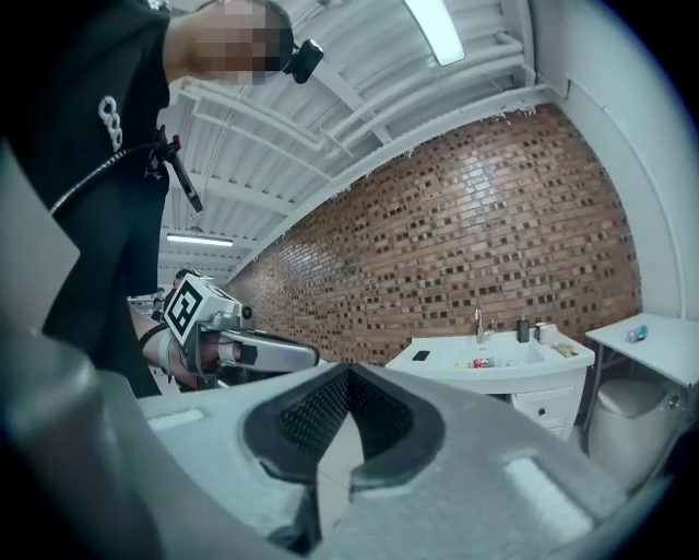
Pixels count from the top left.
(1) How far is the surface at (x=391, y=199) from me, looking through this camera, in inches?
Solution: 55.1 inches.
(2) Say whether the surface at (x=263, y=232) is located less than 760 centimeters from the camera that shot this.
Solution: Yes.
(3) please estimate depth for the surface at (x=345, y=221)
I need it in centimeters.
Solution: 173.7 centimeters.
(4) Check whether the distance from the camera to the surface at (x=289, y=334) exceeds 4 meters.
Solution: No.
